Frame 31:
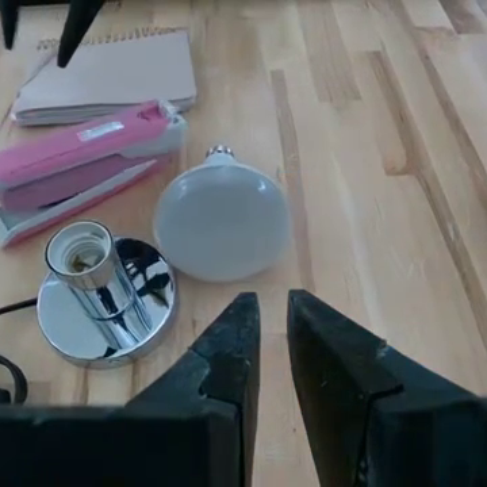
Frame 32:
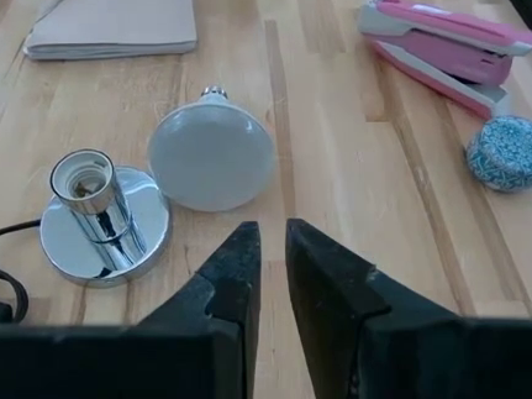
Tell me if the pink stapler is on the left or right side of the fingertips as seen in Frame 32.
right
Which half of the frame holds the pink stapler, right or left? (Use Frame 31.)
left
